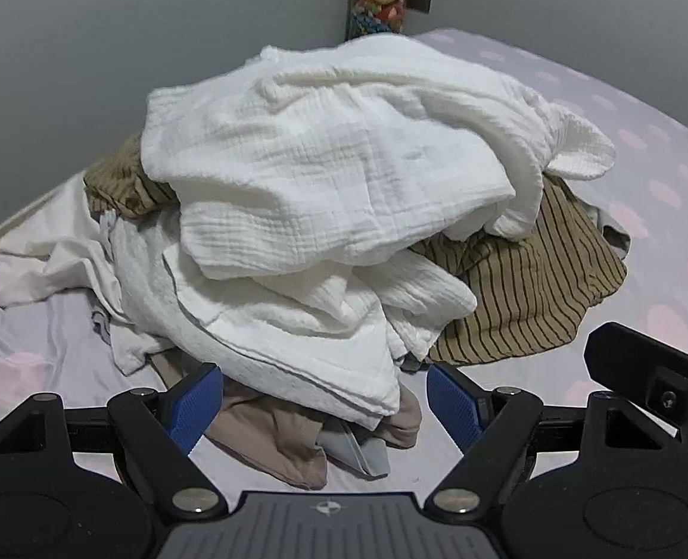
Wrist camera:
more distant: the crinkled white garment at [342, 153] or the olive striped garment at [526, 285] = the olive striped garment
nearer item, the surface at [208, 160] vs the surface at [162, 13] = the surface at [208, 160]
the surface at [370, 243] depth from viewpoint = 29.2 centimetres
deeper of the surface at [247, 134] and the surface at [12, 78] = the surface at [12, 78]
